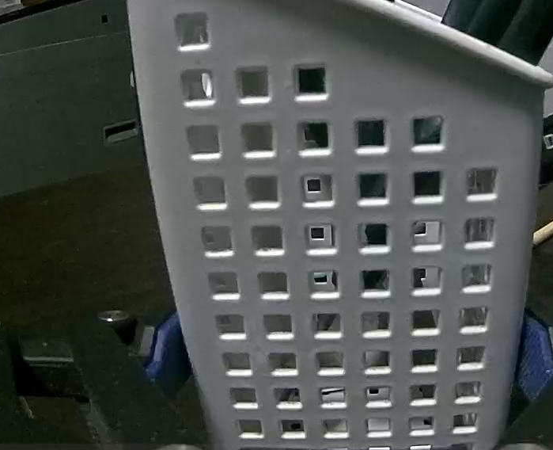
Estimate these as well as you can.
Q1. depth from camera for the spot at column 431, row 188
In centimetres, please. Answer in a sentence.
A1. Seen from the camera, the spot at column 431, row 188 lies at a depth of 8.5 cm.

Q2. Is the spot at column 505, row 361 or is the spot at column 102, row 303 the farther one from the camera? Answer in a sentence.
A2. For the spot at column 505, row 361 versus the spot at column 102, row 303, the deeper object is the spot at column 102, row 303.

Q3. Does the spot at column 87, row 281 appear closer to the camera than the spot at column 392, row 337 in this picture? (yes/no)
A3. no

Q4. In this picture, how far from the camera is the spot at column 374, row 201 in centimetres? Answer in a sentence.
A4. The distance between the camera and the spot at column 374, row 201 comes out to 8.6 cm.

Q5. Distance, the spot at column 431, row 188 to the spot at column 87, row 281 in centimetres? Answer in a sentence.
A5. Between the spot at column 431, row 188 and the spot at column 87, row 281, the distance is 28.5 cm.

Q6. Give me the depth of the spot at column 342, row 110. In centimetres, please. Answer in a sentence.
A6. The photo places the spot at column 342, row 110 at a depth of 8.1 cm.

